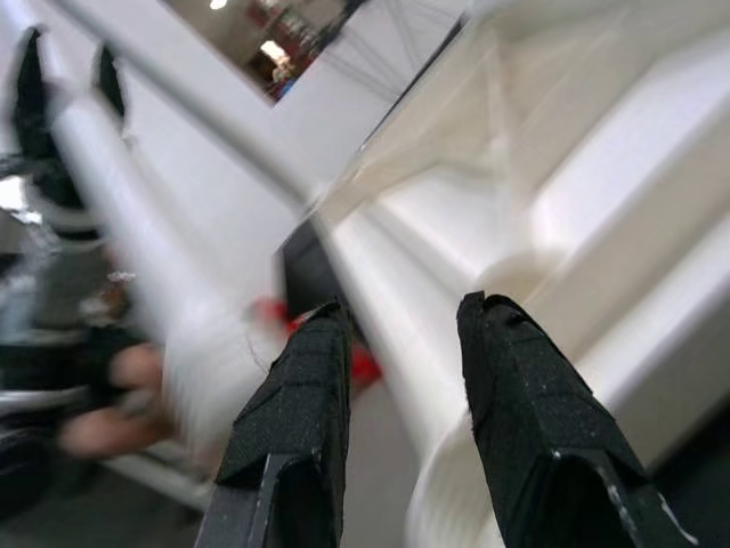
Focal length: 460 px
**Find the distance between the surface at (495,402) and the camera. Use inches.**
3.0 in

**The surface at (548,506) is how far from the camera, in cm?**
6.1 cm

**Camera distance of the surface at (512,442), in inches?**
2.7 in

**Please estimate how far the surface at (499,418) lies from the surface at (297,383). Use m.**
0.033 m

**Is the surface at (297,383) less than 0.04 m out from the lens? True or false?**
false

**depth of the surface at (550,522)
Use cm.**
6.2 cm

